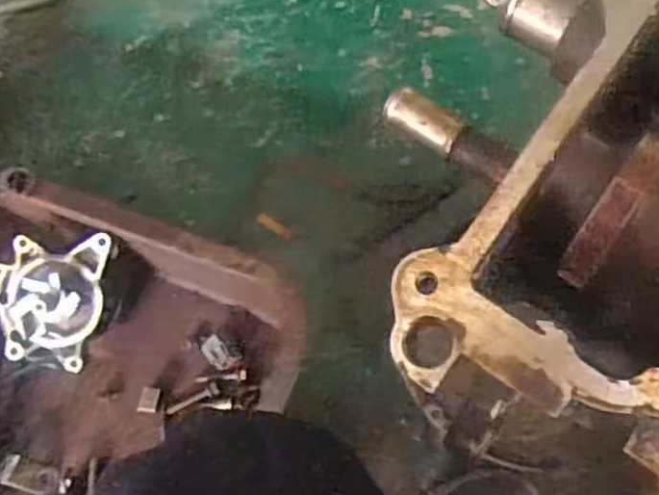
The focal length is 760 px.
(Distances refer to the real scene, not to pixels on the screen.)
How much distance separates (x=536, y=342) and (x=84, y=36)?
75.6 centimetres

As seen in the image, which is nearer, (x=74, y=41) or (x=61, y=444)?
(x=61, y=444)

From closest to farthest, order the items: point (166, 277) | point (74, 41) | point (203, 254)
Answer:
point (203, 254)
point (166, 277)
point (74, 41)

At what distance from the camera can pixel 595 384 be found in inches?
7.54

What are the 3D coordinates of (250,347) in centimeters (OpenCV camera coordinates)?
(-7.0, 9.0, 71.6)

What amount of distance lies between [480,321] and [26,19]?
762 millimetres

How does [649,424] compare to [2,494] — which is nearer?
[649,424]

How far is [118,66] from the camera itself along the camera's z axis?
832mm

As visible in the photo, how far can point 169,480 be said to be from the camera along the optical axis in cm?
70.7

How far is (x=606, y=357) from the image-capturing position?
0.631 ft

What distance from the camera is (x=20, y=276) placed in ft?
2.212

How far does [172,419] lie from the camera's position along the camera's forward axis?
0.718 meters

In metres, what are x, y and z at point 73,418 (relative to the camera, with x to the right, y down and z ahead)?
(-0.221, 0.148, 0.710)

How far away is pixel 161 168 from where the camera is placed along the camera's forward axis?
32.48 inches

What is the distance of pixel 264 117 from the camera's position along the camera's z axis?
0.798 m

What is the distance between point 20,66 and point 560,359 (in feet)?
2.515

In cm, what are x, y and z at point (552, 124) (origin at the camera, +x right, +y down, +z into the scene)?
(6.3, -3.5, 20.7)

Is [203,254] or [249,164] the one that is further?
[249,164]

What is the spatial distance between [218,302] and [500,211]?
1.870 feet

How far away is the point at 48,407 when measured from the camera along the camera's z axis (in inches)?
27.76

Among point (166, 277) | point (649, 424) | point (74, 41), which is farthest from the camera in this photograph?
point (74, 41)

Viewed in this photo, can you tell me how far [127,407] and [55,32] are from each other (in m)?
0.405

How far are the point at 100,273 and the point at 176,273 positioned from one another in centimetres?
9.6
